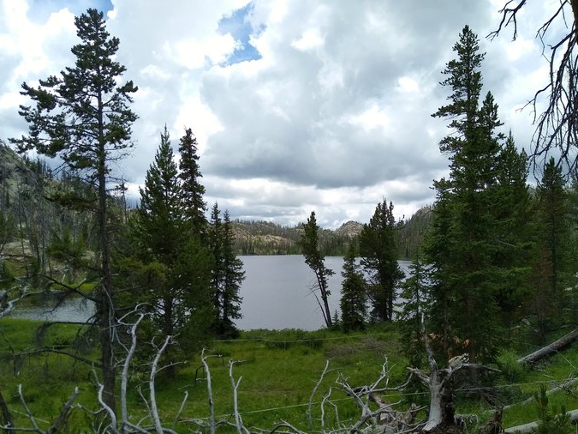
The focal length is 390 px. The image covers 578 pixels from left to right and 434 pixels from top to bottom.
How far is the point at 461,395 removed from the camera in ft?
35.1

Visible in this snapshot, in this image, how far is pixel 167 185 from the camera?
1799 centimetres

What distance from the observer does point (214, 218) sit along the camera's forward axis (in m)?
28.0

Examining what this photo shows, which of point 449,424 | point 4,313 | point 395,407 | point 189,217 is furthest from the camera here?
point 189,217

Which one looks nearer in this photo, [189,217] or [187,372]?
[187,372]

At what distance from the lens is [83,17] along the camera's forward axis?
1060 cm

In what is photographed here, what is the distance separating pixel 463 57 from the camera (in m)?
15.6

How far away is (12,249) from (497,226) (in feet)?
205

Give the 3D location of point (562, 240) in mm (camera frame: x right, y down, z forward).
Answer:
(17943, 1555, 26171)

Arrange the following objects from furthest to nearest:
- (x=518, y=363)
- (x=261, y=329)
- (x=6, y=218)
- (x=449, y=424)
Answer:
1. (x=6, y=218)
2. (x=261, y=329)
3. (x=518, y=363)
4. (x=449, y=424)

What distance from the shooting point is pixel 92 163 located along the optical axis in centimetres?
1023

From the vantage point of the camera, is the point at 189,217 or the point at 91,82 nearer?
the point at 91,82

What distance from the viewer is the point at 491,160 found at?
13.6 metres

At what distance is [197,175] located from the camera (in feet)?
80.7

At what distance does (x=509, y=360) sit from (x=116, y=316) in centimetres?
1340

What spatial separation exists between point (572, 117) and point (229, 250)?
25473 millimetres

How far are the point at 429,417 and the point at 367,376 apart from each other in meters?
13.7

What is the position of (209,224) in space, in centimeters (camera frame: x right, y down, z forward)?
(-566, 52, 2749)

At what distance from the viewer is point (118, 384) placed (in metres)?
15.6

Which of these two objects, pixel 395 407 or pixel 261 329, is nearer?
pixel 395 407

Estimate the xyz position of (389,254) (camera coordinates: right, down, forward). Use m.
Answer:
(7.91, 2.96, 31.14)

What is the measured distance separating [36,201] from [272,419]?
183 ft

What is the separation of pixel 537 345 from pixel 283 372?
41.4 ft
